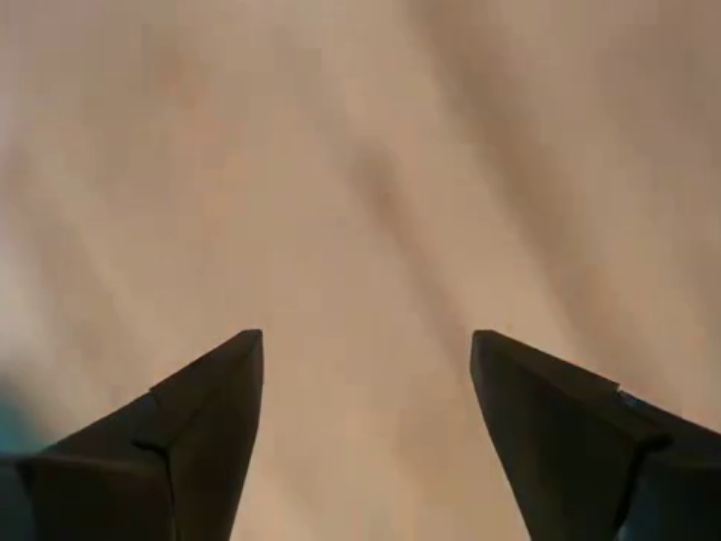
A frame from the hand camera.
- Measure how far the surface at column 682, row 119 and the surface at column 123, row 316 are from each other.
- 0.258 m.
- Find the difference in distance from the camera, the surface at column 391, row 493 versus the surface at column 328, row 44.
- 0.042 m.
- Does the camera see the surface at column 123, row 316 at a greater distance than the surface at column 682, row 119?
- Yes.
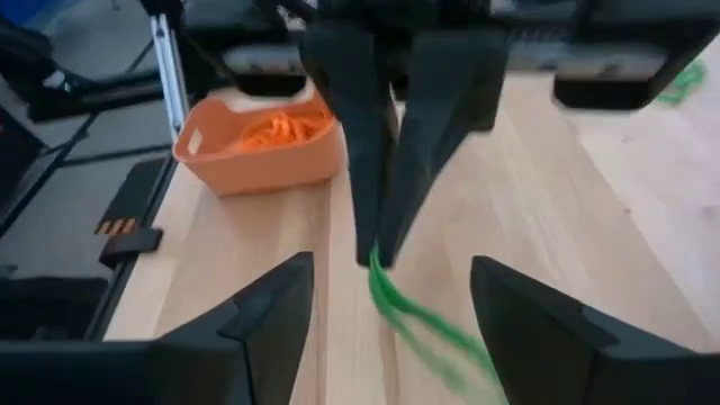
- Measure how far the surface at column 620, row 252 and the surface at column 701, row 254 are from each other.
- 0.048 m.
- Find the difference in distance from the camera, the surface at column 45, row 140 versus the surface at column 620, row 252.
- 1.911 m.
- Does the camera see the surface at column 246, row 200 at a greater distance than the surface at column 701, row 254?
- Yes.
